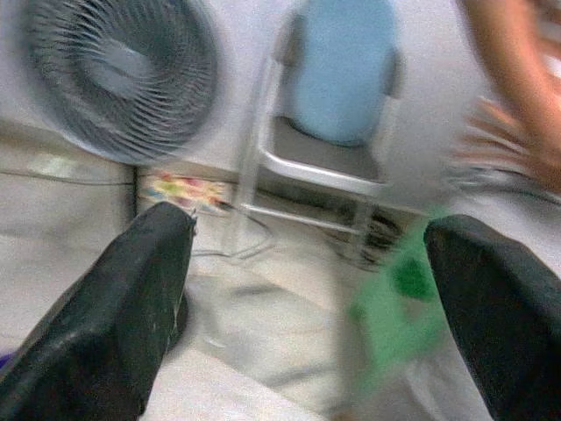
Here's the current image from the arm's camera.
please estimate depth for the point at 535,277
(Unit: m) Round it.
0.07 metres.
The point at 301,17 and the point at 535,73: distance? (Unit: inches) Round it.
28 inches.
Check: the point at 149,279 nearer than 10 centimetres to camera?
Yes.
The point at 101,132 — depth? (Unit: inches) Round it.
20 inches.
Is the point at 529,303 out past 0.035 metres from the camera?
Yes.
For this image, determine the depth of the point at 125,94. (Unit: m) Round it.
0.48 metres.
